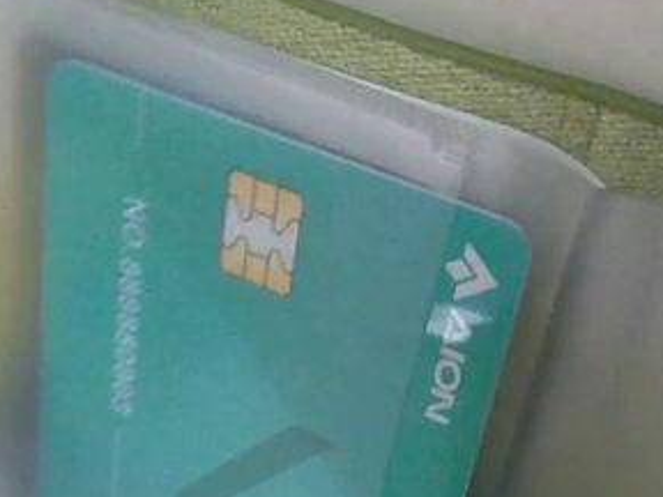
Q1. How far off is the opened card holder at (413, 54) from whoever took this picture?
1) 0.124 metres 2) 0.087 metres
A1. 2

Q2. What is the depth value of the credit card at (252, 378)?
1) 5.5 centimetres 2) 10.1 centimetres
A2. 2

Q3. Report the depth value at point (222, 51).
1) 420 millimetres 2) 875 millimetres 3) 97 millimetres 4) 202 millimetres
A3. 3

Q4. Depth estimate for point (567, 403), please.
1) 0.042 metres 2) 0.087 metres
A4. 2

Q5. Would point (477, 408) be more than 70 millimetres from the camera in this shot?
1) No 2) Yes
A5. 2

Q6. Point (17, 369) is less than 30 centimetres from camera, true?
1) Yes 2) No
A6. 1

